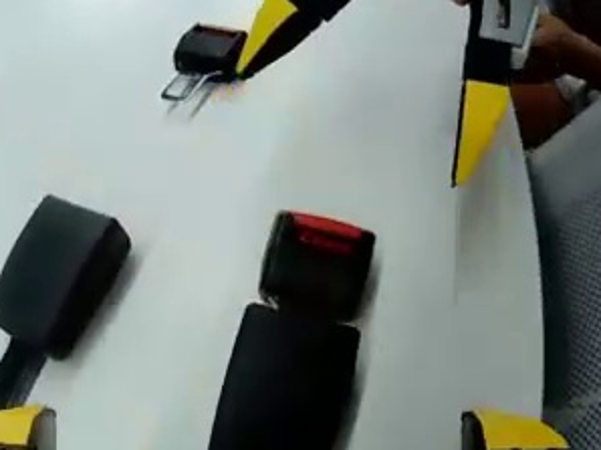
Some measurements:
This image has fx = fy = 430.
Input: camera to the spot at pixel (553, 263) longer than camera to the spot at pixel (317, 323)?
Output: Yes.
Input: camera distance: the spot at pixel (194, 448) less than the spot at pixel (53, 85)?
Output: Yes.
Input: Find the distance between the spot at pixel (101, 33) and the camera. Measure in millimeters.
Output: The camera depth at the spot at pixel (101, 33) is 330 millimetres.
